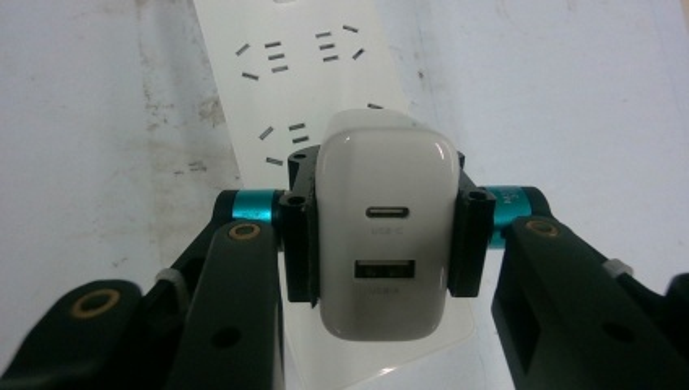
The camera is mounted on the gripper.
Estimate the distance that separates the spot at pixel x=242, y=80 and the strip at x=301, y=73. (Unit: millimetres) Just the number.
27
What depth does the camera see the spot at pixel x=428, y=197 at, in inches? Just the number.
3.5
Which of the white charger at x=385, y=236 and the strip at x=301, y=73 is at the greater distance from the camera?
strip
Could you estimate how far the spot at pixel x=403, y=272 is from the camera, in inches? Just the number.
3.7
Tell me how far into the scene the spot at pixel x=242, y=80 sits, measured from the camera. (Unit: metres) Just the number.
0.164
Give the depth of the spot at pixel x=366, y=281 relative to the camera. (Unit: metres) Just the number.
0.094
